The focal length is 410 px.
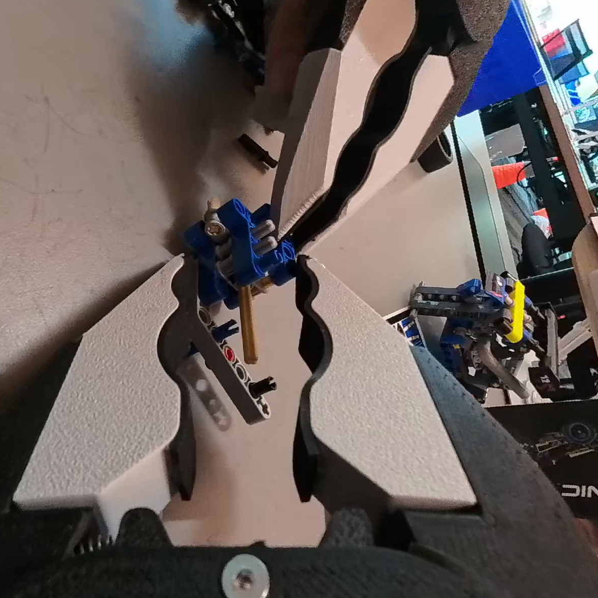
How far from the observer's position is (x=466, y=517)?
0.212 feet

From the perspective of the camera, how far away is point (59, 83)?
0.429 ft

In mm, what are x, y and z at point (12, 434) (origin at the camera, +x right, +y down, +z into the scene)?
(-51, 24, 65)

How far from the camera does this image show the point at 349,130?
14.7cm

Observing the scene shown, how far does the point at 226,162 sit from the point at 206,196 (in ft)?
0.089

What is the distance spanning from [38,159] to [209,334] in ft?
0.257

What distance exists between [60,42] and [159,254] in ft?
0.272

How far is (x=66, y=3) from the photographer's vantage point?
0.141 metres

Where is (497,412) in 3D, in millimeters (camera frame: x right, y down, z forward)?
(138, 82, 320)

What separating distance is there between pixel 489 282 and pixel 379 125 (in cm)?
16.5

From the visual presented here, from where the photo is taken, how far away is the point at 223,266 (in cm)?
14.1

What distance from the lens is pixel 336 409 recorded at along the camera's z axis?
0.079 metres

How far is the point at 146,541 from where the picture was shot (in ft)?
0.177

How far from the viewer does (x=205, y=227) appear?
143mm

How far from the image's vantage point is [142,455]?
0.065 m

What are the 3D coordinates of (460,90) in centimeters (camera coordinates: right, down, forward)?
(6.7, -9.1, 18.9)
